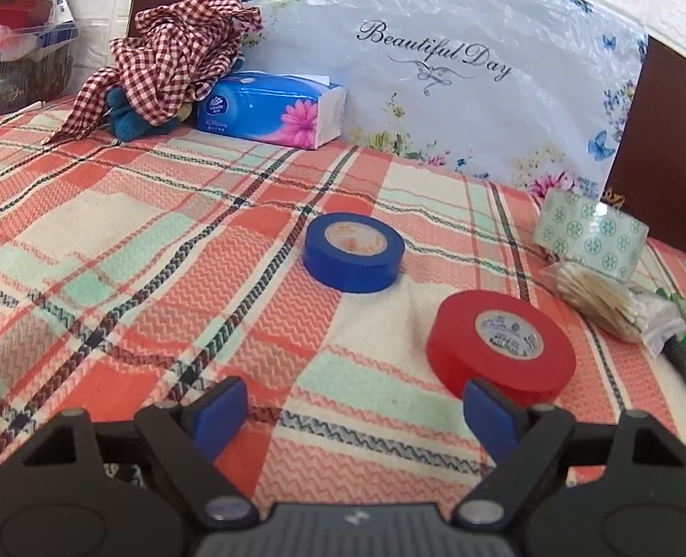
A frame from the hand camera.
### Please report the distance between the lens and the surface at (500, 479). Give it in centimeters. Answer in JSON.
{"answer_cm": 6.6}

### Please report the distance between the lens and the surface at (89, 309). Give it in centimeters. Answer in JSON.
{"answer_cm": 17.0}

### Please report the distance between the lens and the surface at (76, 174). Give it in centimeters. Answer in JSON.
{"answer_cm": 27.8}

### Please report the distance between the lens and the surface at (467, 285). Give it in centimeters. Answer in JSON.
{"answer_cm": 25.1}

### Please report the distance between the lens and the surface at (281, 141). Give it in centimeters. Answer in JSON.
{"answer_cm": 40.4}

